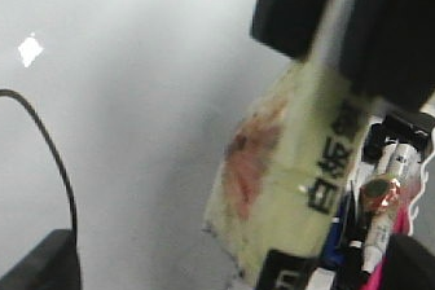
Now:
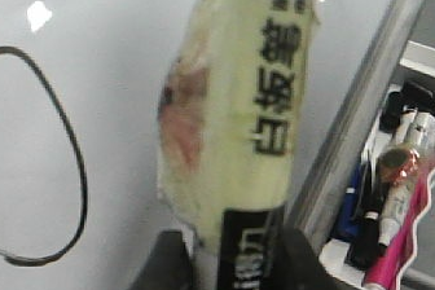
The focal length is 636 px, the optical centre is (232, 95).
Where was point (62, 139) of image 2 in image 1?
[54, 174]
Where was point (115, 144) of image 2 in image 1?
[104, 178]
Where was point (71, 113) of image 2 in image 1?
[63, 149]
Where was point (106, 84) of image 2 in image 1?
[96, 122]
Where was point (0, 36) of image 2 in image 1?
out of view
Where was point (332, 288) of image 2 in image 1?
on the gripper
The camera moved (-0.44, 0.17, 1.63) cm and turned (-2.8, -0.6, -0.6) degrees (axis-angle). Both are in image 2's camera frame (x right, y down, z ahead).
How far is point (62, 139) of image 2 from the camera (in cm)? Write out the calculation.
Same point in image 1: (54, 174)
Lens distortion: small
With the camera's turn undone = (54, 174) rotated by (2.8, 0.6, 0.6) degrees = (61, 141)
Disparity in y = 141 - 139 = 2 px, too small to triangulate
Depth: about 20.1 cm
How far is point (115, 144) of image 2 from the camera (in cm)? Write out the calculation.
Same point in image 1: (104, 178)
Lens distortion: small
With the camera's turn undone = (104, 178) rotated by (2.8, 0.6, 0.6) degrees = (111, 145)
Disparity in x = 111 - 115 = -4 px, too small to triangulate
Depth: about 21.4 cm
